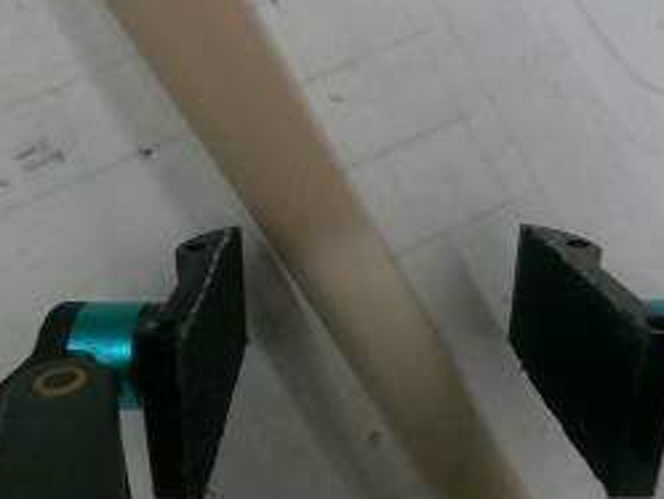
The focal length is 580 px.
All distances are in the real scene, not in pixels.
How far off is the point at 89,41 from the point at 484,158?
7.8cm

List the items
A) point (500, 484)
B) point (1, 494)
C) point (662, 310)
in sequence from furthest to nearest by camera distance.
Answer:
point (500, 484), point (662, 310), point (1, 494)

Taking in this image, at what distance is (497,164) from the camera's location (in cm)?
10.7

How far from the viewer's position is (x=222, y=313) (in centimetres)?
8.0

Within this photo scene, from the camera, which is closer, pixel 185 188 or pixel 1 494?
pixel 1 494

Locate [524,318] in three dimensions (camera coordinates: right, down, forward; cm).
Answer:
(2.8, 1.0, 8.7)

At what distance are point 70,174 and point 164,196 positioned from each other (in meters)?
0.02

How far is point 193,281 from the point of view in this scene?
0.246 ft

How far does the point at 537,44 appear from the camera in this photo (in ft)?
0.37

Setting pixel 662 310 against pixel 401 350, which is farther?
pixel 401 350

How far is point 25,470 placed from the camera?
0.05 meters

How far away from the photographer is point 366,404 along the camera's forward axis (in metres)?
0.10

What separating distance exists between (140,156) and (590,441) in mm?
86

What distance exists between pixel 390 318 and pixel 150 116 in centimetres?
5.8

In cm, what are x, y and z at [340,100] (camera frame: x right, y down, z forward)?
(0.1, -2.8, 10.9)

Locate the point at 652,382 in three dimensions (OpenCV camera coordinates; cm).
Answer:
(3.5, 1.5, 6.4)

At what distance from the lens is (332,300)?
0.10 meters

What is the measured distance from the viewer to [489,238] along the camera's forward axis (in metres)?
0.10

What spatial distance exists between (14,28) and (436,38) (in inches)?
3.21

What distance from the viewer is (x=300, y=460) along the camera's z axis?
0.332ft

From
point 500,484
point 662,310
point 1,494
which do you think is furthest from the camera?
point 500,484

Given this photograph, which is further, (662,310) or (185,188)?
(185,188)
